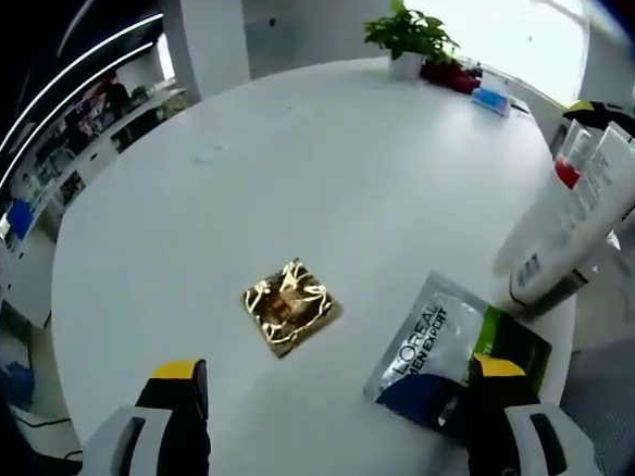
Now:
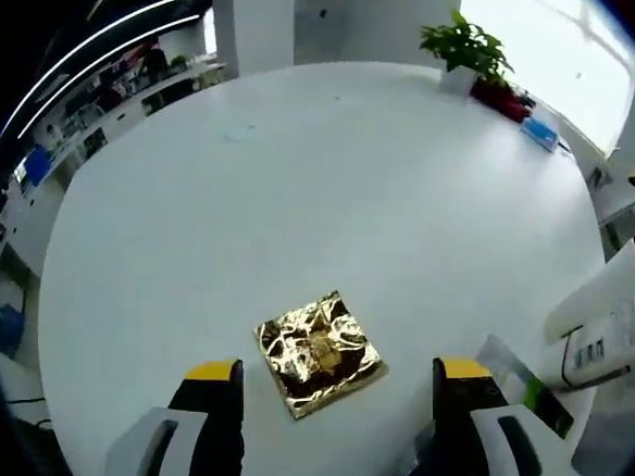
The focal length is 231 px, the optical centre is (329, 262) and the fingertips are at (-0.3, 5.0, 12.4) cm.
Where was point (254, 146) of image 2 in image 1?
[224, 162]
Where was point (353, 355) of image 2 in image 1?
[316, 302]
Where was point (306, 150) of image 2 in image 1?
[268, 158]
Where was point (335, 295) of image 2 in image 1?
[297, 261]
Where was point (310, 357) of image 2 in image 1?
[283, 308]
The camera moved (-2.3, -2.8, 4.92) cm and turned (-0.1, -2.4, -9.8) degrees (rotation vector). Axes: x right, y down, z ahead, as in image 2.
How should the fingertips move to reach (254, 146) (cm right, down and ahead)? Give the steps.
Match in image 1: (224, 162)
Lens distortion: too large to triangulate
Estimated depth ≈ 26.2 cm
Right of the camera ≈ -9.8 cm
Down from the camera ≈ -15.3 cm
Offset = (right, down, depth) − fingertips = (-9.8, -15.3, 26.2) − (-0.3, 5.0, 12.4) = (-9.5, -20.3, 13.8) cm
If I closed now, would that point be between the fingertips? no
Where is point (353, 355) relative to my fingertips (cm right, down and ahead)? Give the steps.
Match in image 1: (316, 302)
Lens distortion: too large to triangulate
Estimated depth ≈ 13.1 cm
Right of the camera ≈ 1.4 cm
Down from the camera ≈ 5.6 cm
Offset = (right, down, depth) − fingertips = (1.4, 5.6, 13.1) − (-0.3, 5.0, 12.4) = (1.7, 0.6, 0.7) cm
If I closed now, would that point be between the fingertips? maybe
